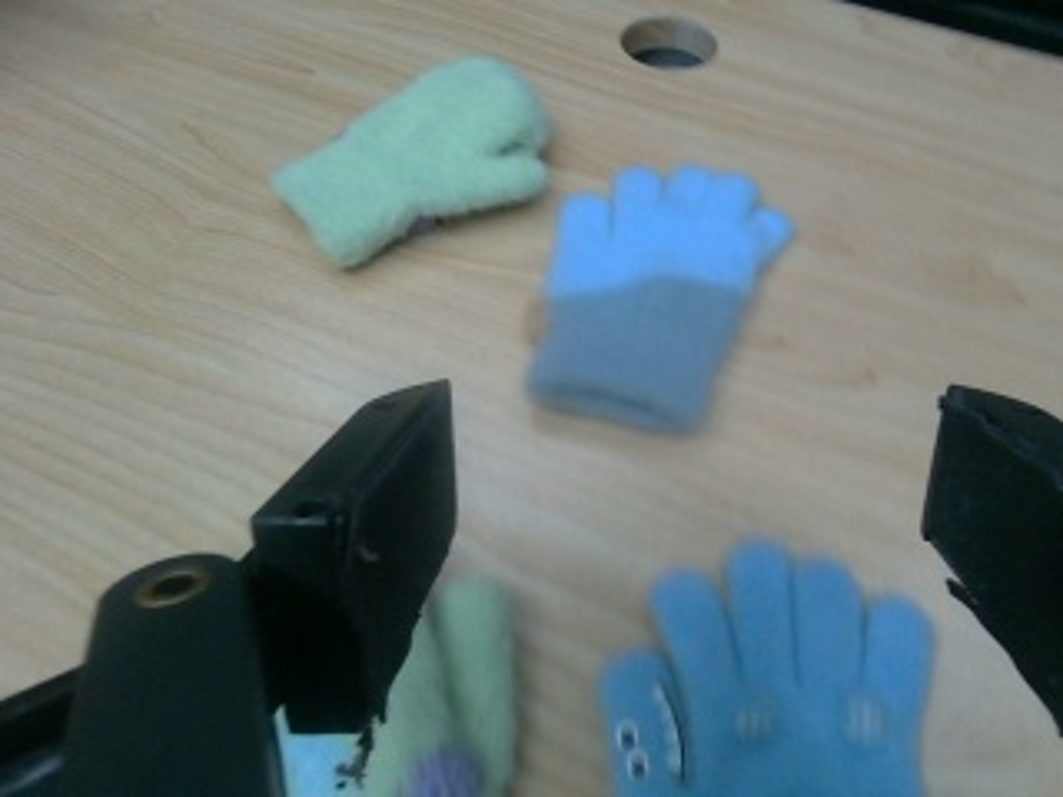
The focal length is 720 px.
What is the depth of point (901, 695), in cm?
18.6
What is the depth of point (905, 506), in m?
0.225
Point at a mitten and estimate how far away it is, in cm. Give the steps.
Pixel: (433, 157)
Opposite edges: (304, 222), (538, 105)
Size in the image = √((538 - 304)² + (222 - 105)²) = 262 px
Physical size ≈ 10.2 cm
Depth = focal length × physical size / size in the image = 720 × 10.2 / 262 = 28.0 cm
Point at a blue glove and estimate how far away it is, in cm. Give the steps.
Pixel: (775, 712)
Opposite edges: (606, 669), (928, 669)
Size in the image = 928 - 606 = 322 px
Physical size ≈ 8.6 cm
Depth = focal length × physical size / size in the image = 720 × 8.6 / 322 = 19.2 cm
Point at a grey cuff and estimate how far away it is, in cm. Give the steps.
Pixel: (632, 350)
Opposite edges: (551, 328), (719, 366)
Size in the image = √((719 - 551)² + (366 - 328)²) = 172 px
Physical size ≈ 5.6 cm
Depth = focal length × physical size / size in the image = 720 × 5.6 / 172 = 23.4 cm
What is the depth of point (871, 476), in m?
0.230
